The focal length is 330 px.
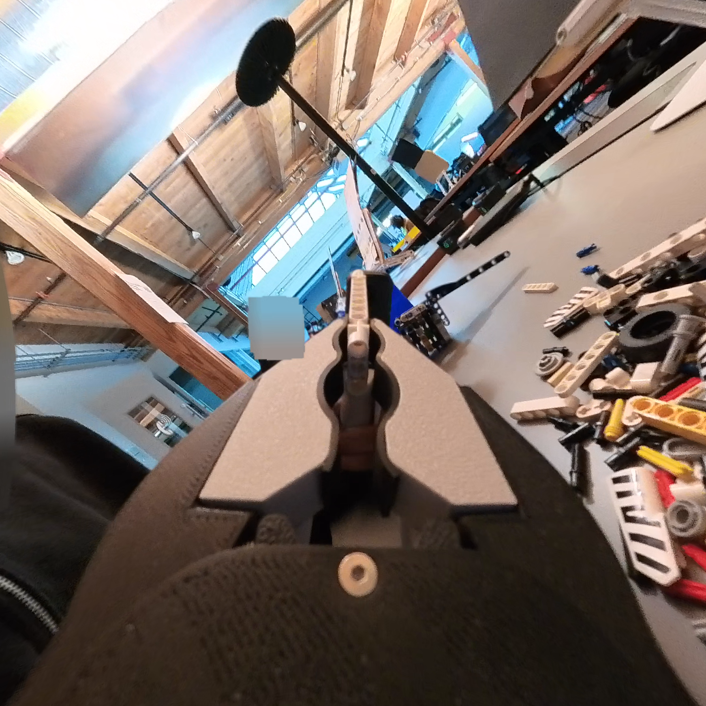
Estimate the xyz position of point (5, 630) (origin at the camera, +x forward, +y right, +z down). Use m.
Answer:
(0.191, -0.195, 0.156)

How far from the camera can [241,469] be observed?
7.1 centimetres

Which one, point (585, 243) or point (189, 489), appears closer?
point (189, 489)

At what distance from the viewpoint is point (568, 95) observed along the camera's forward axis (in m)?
1.72

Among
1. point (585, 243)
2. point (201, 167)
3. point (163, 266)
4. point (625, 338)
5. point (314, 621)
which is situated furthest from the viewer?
point (163, 266)

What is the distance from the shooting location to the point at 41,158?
203.0 cm

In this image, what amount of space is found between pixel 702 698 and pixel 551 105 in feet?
7.81

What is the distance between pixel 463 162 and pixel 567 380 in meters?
2.90

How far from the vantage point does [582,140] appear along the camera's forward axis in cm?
58.4

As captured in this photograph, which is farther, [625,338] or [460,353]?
[460,353]

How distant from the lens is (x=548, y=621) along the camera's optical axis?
0.04 metres

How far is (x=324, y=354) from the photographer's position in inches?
4.22

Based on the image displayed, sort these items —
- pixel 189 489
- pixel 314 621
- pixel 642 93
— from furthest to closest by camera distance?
pixel 642 93, pixel 189 489, pixel 314 621

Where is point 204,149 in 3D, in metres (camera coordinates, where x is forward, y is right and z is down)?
(4.148, -1.864, -2.572)

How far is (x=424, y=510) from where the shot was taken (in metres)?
0.07

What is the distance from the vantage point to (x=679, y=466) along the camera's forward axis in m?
0.10

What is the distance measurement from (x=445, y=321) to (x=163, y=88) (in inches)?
106.43

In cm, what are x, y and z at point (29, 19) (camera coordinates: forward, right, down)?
(147.1, -143.5, -148.4)

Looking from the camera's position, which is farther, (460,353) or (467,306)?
(467,306)

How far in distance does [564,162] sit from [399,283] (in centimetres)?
51.8

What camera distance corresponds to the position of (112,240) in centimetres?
362.2

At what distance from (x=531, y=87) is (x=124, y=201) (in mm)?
4072

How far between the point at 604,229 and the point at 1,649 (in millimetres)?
495
